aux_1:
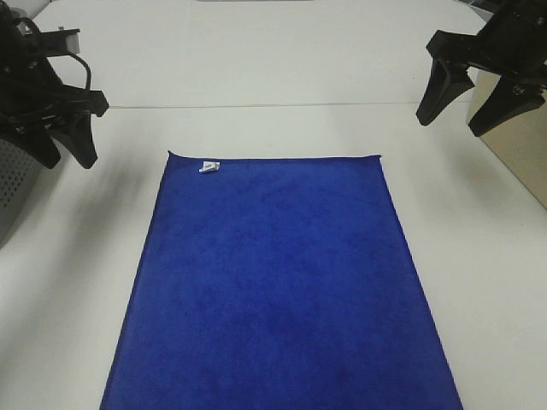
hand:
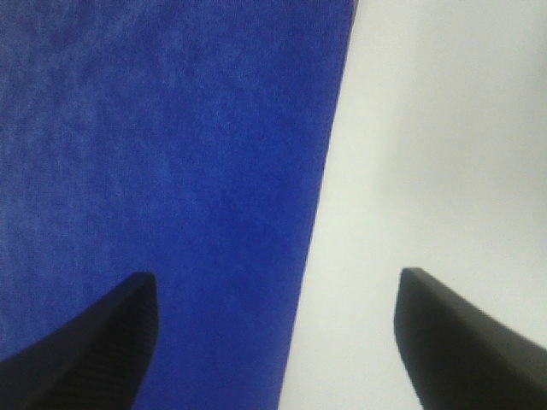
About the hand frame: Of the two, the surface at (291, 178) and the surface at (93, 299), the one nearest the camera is the surface at (291, 178).
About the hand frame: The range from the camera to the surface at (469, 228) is 10 inches.
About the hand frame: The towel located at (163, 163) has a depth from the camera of 12 inches.
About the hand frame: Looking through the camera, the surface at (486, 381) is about 3 inches away.
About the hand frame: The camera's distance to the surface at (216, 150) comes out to 12 inches.
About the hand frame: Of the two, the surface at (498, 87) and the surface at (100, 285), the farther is the surface at (100, 285).
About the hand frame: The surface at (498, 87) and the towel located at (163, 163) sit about 9 inches from each other.
